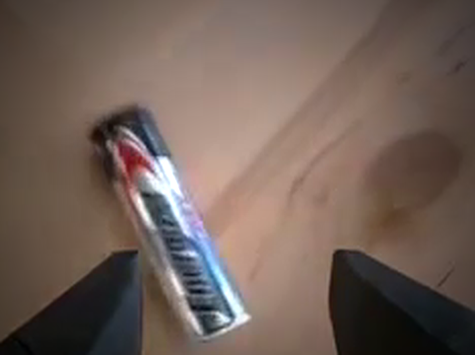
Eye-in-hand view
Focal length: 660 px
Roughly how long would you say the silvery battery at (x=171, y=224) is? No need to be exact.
5 centimetres.
